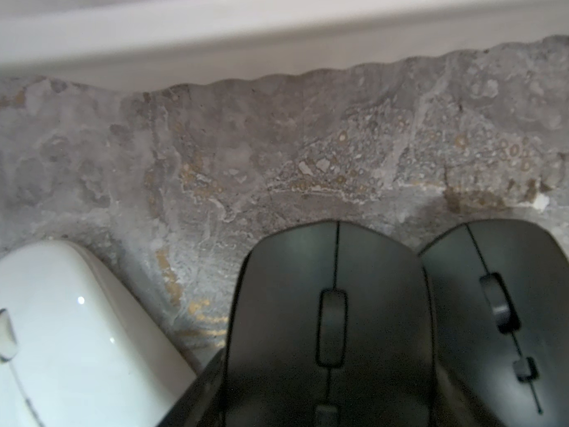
In the left-right direction, the white mouse at pixel (66, 364) is displaced from the claw by 8.7 centimeters left.
The gripper-frame move from the fingertips to the black mouse at pixel (520, 345) is 6.2 centimeters right, 0.9 centimeters up and 0.4 centimeters back.
The distance from the camera to the white mouse at pixel (66, 364) is 9.3 centimeters.
